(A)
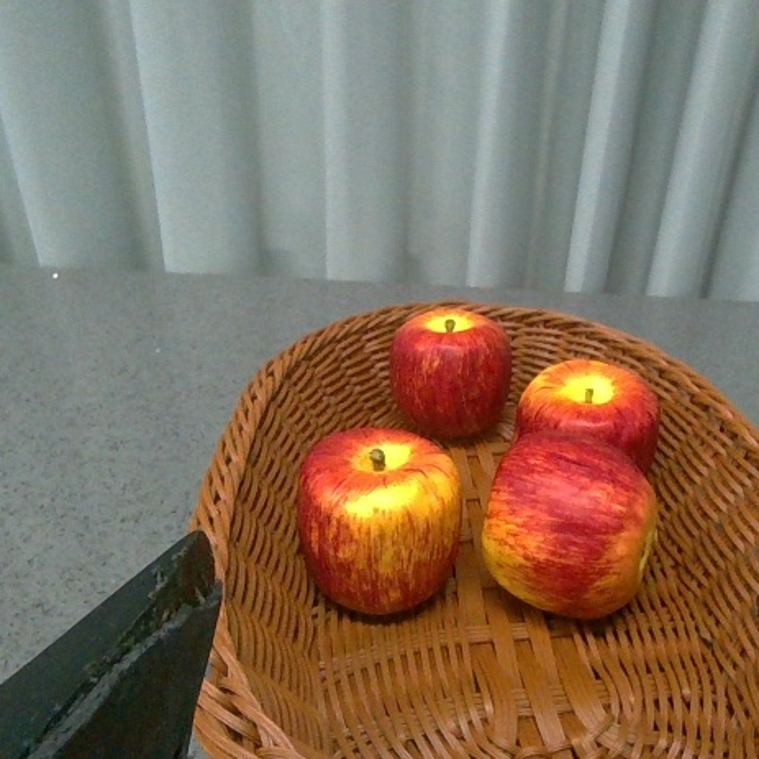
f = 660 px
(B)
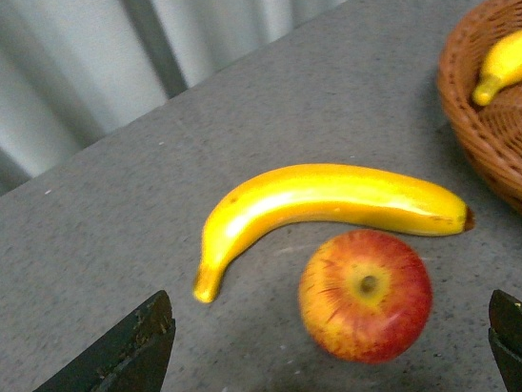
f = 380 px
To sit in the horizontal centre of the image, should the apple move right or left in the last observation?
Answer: left
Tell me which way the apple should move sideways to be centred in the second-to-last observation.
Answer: left
